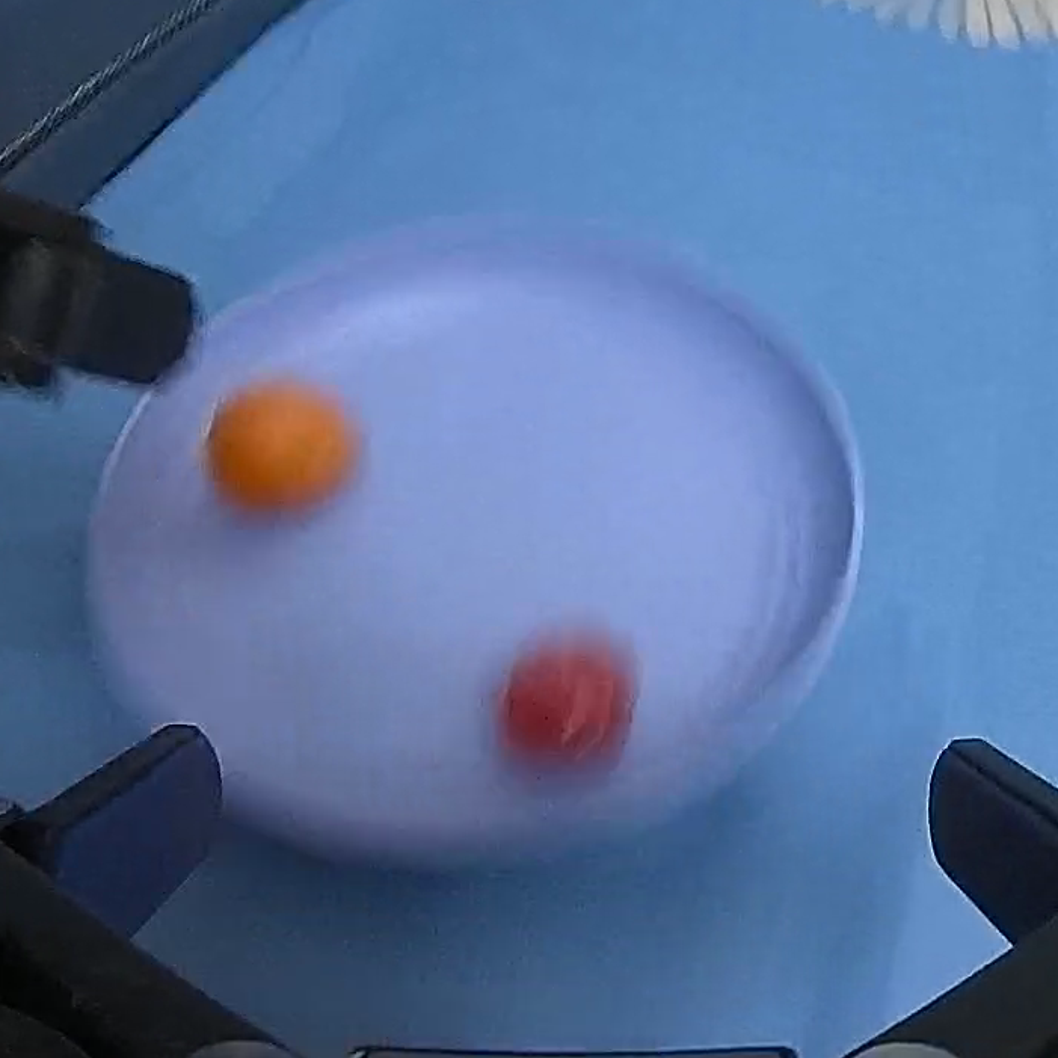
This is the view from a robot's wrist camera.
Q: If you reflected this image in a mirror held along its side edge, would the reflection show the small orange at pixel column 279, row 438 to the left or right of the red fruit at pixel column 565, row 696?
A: right
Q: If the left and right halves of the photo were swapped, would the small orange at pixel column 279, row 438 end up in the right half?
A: yes
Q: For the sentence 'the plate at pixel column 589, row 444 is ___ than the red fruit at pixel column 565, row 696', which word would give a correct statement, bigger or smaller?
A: bigger
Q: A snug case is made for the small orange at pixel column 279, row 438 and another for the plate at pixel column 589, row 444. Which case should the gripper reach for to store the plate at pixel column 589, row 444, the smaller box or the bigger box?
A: the bigger box
